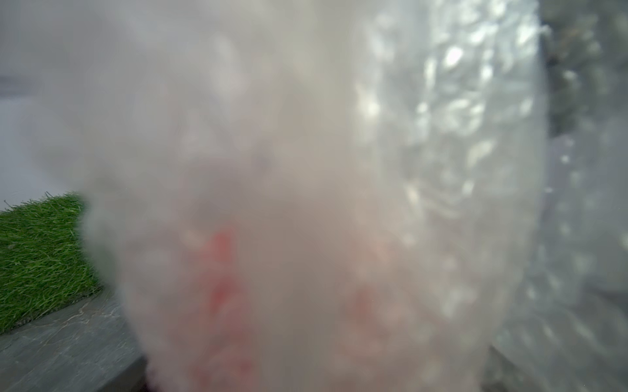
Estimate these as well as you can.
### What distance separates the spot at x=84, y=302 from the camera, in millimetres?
About 237 millimetres.

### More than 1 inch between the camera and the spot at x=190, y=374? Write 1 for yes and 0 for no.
1

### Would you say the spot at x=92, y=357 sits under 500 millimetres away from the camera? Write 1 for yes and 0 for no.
1

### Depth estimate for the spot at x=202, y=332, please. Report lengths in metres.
About 0.086 metres.

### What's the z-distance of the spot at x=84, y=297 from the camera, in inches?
About 9.5 inches.

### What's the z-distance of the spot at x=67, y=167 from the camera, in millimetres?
About 370 millimetres.

